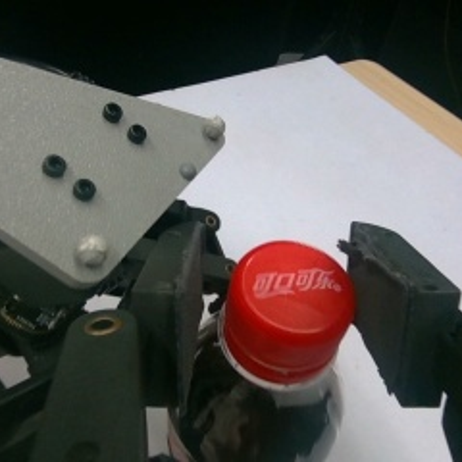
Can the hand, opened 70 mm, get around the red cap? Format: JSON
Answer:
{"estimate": true}
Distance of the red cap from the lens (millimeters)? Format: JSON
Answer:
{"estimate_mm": 98}
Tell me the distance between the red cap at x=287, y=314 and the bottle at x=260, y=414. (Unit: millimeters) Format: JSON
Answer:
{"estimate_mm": 34}
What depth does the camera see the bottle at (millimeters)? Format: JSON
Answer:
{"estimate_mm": 113}
